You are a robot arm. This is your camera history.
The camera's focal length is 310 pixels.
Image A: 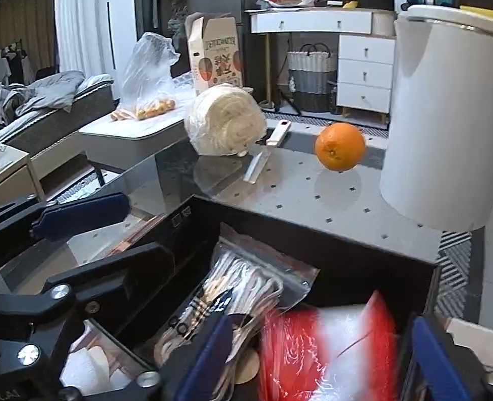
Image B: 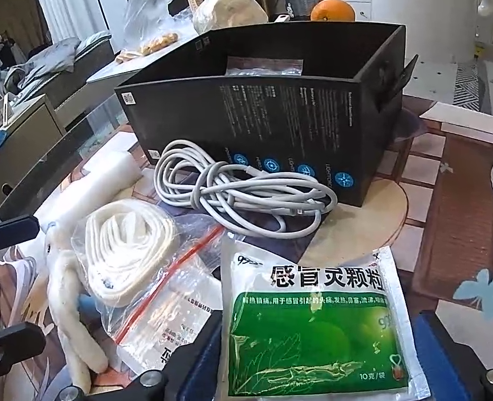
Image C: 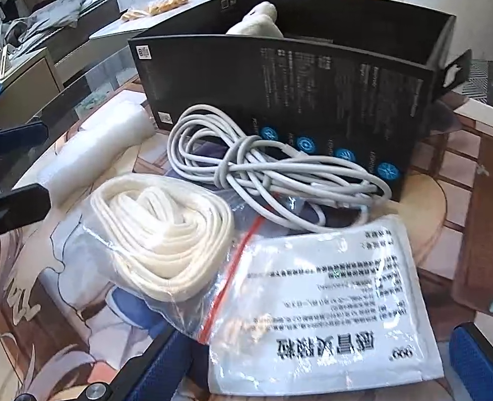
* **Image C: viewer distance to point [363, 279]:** 0.103 m
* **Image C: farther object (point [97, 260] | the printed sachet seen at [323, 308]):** point [97, 260]
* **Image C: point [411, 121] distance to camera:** 0.107 m
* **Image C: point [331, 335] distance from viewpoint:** 0.095 m
